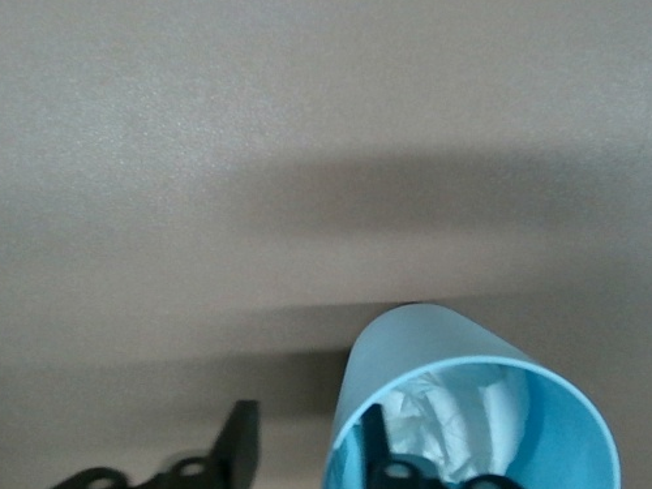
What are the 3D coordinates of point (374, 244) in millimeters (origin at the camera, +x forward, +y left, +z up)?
(199, -19, 0)

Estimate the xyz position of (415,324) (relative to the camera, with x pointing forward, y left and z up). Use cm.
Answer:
(17.2, -3.1, -2.7)

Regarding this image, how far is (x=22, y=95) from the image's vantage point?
18.9cm

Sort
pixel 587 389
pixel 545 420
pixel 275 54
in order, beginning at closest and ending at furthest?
pixel 545 420 < pixel 275 54 < pixel 587 389

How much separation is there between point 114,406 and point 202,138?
117 mm

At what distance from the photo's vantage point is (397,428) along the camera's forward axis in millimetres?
183

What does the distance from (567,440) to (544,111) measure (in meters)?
0.118

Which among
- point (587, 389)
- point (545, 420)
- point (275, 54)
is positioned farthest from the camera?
point (587, 389)

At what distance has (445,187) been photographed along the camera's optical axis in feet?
0.639

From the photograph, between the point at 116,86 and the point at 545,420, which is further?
the point at 116,86

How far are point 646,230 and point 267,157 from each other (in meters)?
0.153

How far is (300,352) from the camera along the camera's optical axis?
8.14 inches

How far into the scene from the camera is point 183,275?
201 millimetres

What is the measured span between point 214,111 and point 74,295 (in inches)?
3.62

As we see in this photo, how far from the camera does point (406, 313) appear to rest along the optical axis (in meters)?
0.190

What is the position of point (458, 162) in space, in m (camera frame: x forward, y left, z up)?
(0.193, -0.051, 0.031)

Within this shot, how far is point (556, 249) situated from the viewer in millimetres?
199

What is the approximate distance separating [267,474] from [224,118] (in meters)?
0.149

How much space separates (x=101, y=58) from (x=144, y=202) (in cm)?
5.4

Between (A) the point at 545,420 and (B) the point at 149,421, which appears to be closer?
(A) the point at 545,420

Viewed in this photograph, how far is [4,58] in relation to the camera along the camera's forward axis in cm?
18.7

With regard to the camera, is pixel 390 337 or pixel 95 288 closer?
pixel 390 337

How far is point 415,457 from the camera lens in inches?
5.90
